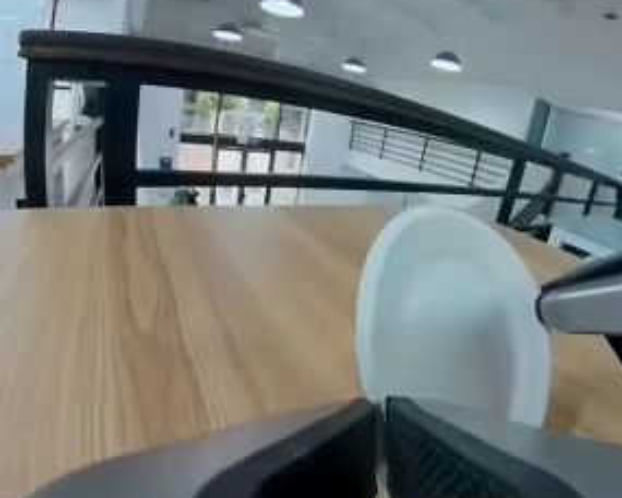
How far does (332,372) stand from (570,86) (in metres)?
6.085

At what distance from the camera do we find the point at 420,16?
16.378 feet

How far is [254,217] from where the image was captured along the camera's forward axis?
1.768 ft

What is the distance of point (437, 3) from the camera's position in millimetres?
4409

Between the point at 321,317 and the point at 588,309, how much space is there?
0.219 meters

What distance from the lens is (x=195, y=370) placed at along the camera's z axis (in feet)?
0.747

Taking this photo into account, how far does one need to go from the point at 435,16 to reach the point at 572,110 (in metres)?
3.068

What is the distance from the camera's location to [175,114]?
6186 mm

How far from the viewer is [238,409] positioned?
0.202m

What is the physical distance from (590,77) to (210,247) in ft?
19.879

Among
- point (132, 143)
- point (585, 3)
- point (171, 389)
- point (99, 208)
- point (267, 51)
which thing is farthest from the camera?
point (267, 51)

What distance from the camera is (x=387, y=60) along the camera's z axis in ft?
20.850

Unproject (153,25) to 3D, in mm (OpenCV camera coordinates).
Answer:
(-2936, -3865, 5118)

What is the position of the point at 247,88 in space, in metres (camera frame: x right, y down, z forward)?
(-0.129, -0.304, 0.605)

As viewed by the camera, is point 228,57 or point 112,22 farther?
point 112,22

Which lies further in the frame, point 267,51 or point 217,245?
point 267,51

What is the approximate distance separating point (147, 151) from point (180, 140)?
2.300ft

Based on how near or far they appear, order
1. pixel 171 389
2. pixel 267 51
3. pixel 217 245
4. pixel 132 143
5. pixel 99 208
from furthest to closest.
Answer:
pixel 267 51, pixel 132 143, pixel 99 208, pixel 217 245, pixel 171 389

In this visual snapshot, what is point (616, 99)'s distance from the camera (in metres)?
3.422

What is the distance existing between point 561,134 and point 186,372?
685.6 centimetres

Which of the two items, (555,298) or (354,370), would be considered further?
(354,370)

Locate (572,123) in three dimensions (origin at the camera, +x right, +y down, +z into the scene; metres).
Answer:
(4.655, -2.313, 4.584)

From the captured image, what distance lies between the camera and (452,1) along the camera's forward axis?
13.840ft
